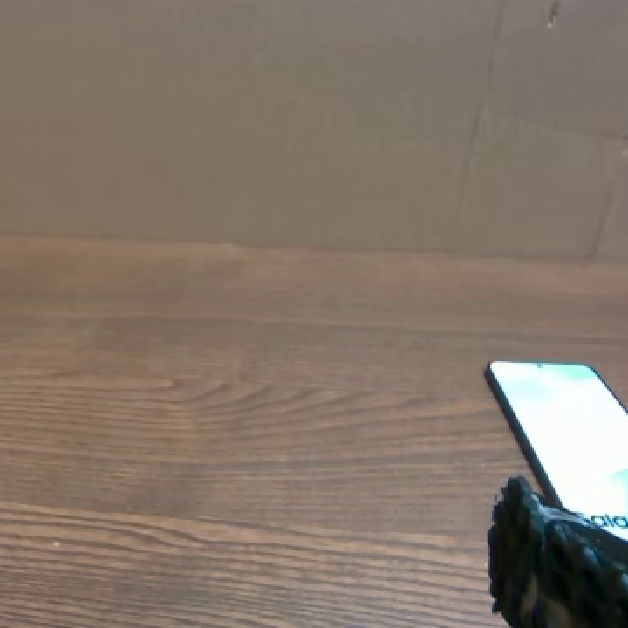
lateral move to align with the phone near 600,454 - Right by 219 mm
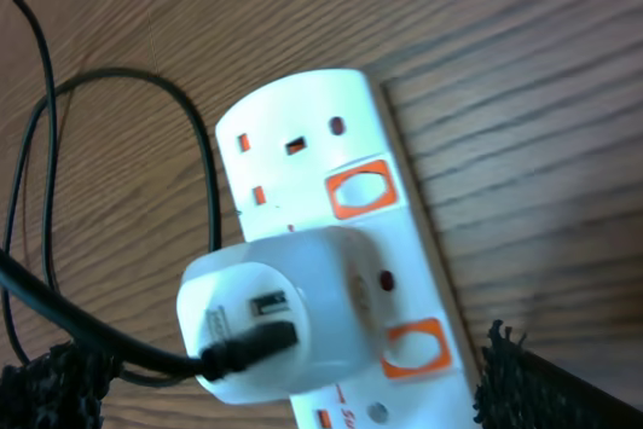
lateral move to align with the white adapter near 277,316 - Left by 6 mm
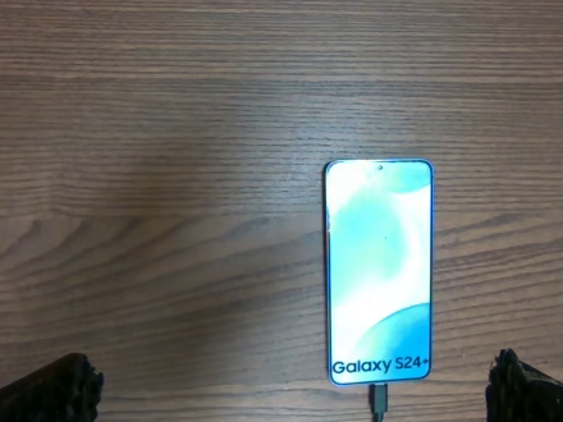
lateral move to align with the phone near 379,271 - Right by 57 mm
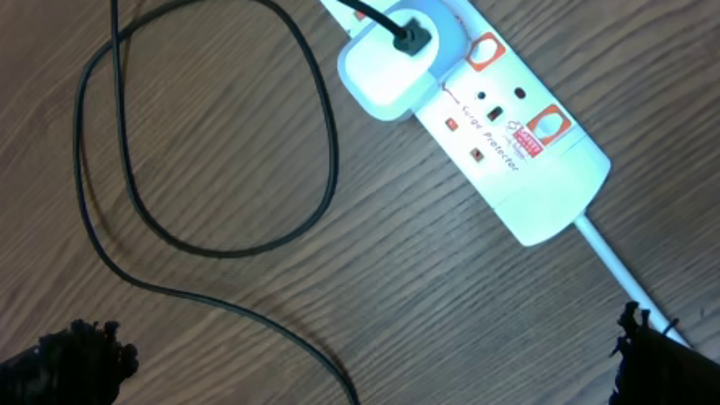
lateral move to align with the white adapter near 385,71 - Right by 6 mm
